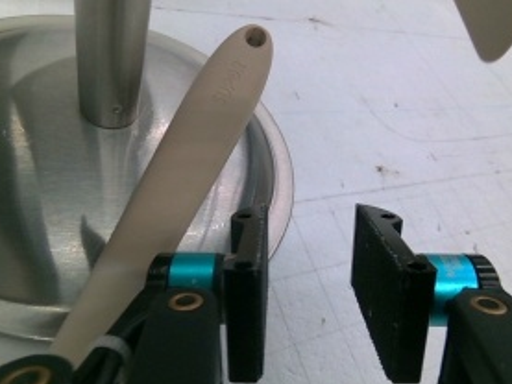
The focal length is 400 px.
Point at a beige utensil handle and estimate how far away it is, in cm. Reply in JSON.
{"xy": [215, 111], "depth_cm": 13.4}
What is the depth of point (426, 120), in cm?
23.7
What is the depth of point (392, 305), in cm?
8.0
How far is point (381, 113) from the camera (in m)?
0.23
